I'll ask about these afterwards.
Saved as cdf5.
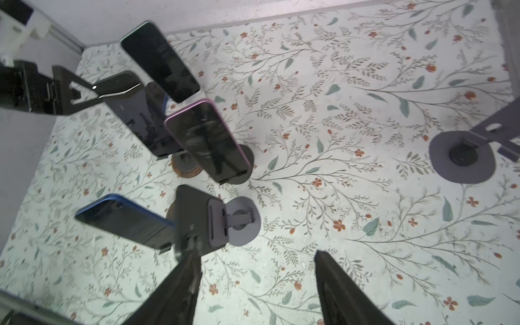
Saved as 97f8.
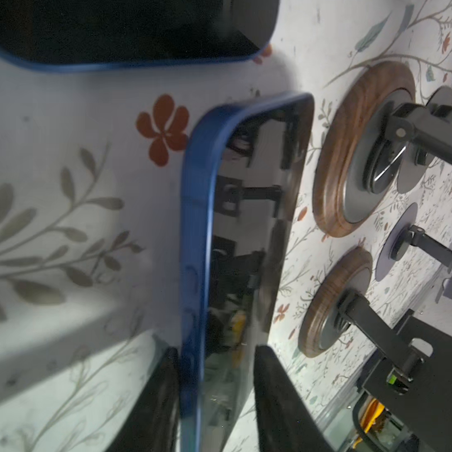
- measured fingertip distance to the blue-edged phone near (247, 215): 4.8 cm.
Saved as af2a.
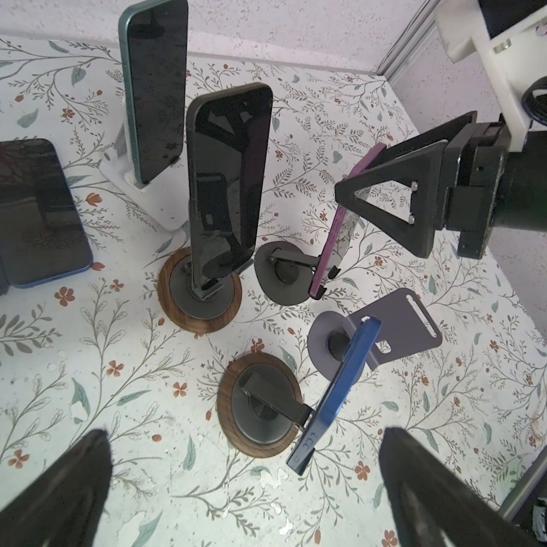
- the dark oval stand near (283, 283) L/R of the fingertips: Right.
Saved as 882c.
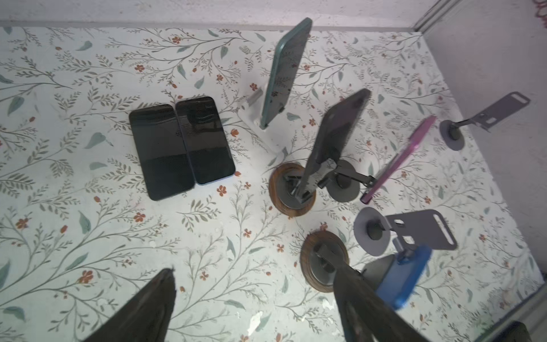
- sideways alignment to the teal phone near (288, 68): Right 4.6 cm.
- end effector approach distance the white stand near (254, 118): 30.8 cm.
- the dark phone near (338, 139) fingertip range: 17.8 cm.
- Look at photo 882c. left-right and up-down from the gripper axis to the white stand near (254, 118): Left 0.1 cm, then up 0.4 cm.
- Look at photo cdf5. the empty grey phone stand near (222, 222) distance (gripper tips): 18.8 cm.
